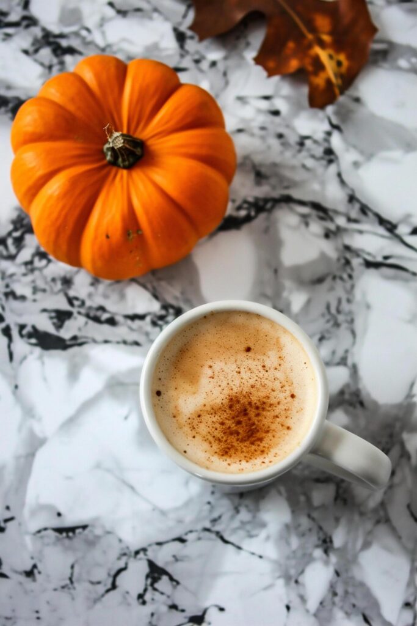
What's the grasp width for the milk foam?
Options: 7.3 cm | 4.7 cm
7.3 cm
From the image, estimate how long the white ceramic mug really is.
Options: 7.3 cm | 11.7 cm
11.7 cm
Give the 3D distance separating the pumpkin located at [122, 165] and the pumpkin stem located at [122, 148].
1.1 cm
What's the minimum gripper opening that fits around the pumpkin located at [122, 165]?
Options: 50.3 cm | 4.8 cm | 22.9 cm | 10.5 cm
10.5 cm
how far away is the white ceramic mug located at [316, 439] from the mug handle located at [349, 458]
1.7 cm
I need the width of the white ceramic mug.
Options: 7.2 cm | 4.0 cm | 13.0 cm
7.2 cm
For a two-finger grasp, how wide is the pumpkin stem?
1.7 cm
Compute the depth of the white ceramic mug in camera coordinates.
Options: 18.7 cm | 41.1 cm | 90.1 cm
41.1 cm
